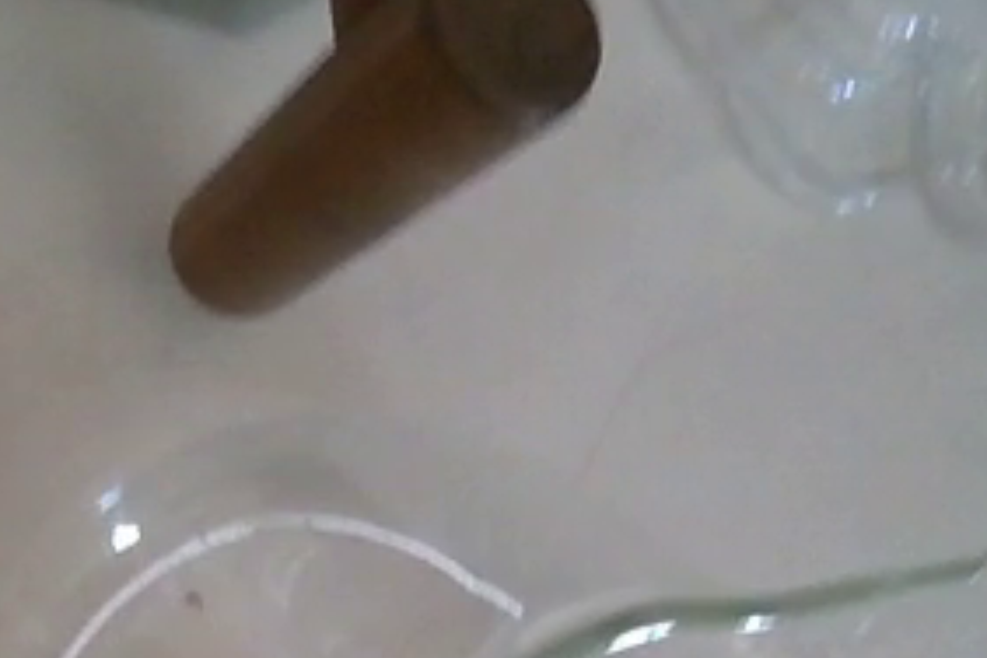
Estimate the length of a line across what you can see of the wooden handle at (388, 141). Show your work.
True size ≈ 1.8 cm
Edges: (322, 62), (436, 199)
Apparent size = √((436 − 322)² + (199 − 62)²) = 178 px
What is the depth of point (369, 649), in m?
0.217
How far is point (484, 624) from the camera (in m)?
0.225
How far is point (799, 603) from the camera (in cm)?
25.0
